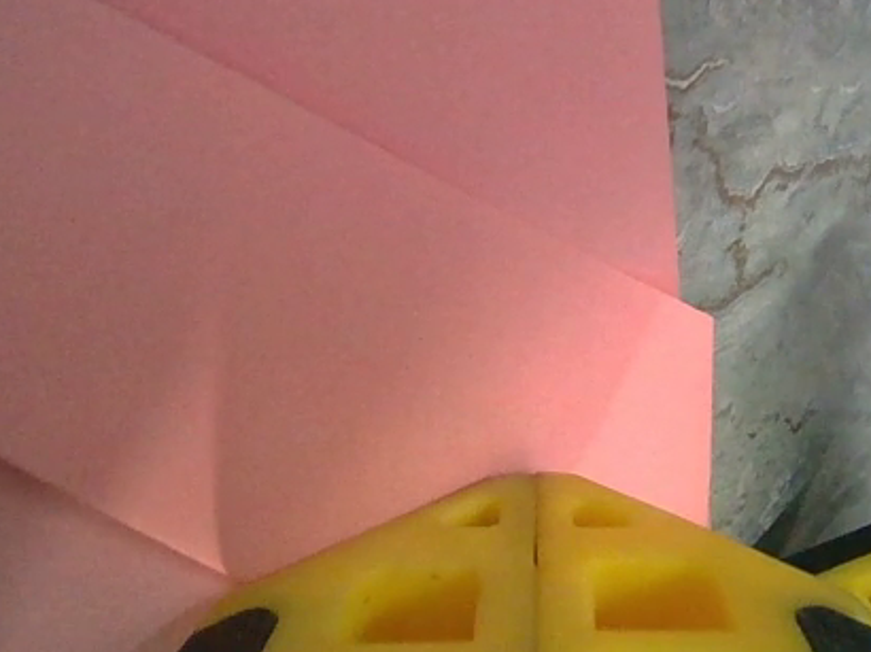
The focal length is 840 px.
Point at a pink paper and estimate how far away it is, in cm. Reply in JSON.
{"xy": [117, 266], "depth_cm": 5.5}
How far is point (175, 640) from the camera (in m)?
0.065
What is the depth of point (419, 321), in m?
0.076
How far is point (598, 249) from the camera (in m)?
0.096
